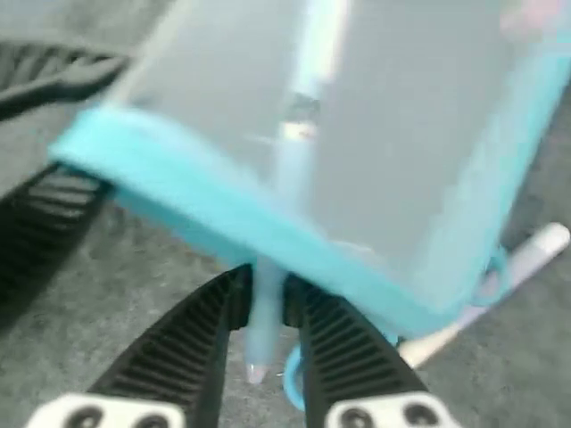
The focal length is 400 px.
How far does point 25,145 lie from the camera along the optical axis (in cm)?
18.9

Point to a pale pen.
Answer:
(265, 339)

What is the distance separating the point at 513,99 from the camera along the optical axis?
7.56 inches

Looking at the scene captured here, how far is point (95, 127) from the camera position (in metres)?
0.10

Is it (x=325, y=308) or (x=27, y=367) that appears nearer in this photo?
(x=325, y=308)

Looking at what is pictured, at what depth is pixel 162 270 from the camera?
197 mm

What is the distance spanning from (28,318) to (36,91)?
138mm

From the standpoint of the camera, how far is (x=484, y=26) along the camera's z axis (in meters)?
0.19

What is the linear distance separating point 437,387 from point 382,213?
9.7 cm

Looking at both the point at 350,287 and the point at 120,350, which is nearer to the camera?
the point at 350,287

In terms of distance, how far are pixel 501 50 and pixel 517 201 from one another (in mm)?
73

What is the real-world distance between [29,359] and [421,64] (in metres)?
0.24

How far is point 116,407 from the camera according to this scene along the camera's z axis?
7.1 cm

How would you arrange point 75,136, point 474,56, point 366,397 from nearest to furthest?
point 366,397
point 75,136
point 474,56

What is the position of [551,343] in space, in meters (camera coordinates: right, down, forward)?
(0.131, 0.066, 0.204)

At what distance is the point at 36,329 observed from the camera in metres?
0.20

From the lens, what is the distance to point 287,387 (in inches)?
7.75

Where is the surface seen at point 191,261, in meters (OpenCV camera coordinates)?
(-0.050, 0.023, 0.197)
